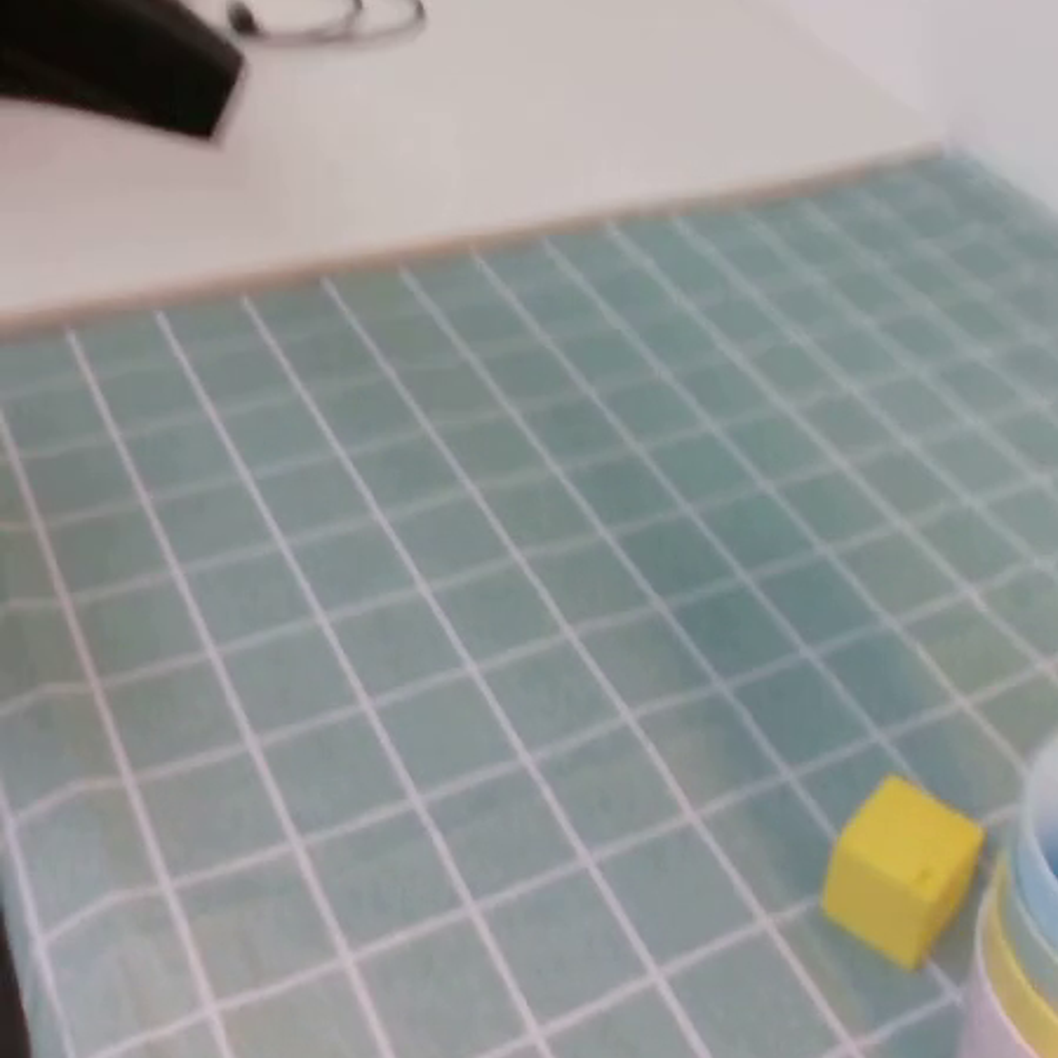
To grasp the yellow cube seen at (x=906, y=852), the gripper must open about 0.040 m.
